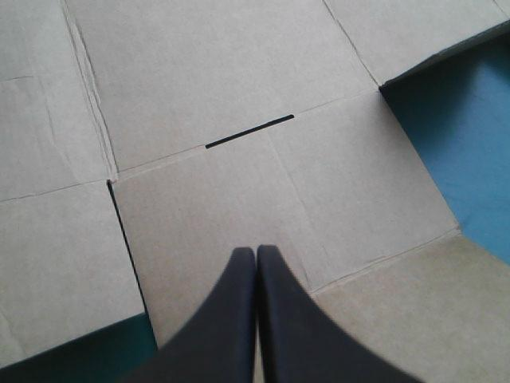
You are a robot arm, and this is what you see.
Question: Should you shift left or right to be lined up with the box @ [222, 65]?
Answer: From what I can see, left.

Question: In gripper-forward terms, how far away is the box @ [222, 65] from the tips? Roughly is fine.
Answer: Approximately 17 cm.

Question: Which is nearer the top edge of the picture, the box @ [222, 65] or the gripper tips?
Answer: The box @ [222, 65] is closer to the top edge than the gripper tips.

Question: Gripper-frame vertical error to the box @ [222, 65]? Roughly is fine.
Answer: Shift 5 cm up.

